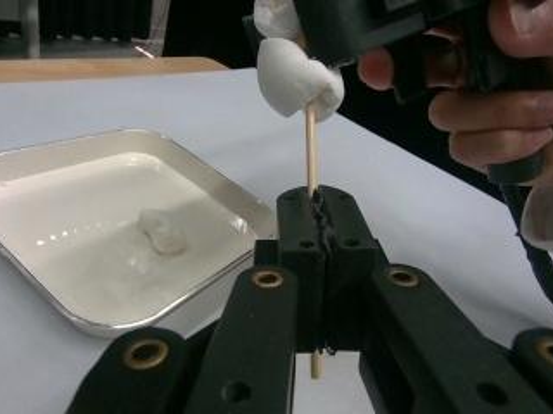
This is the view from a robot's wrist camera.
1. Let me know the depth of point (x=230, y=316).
Looks like 6.3 cm.
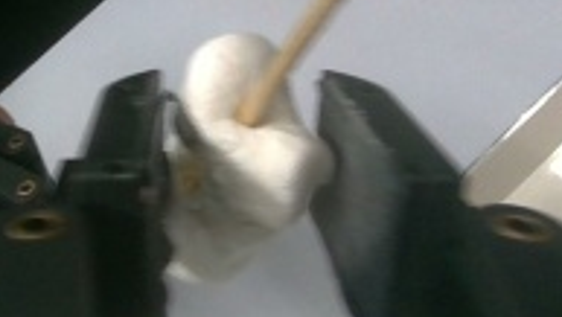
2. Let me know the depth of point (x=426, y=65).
Looks like 29.2 cm.
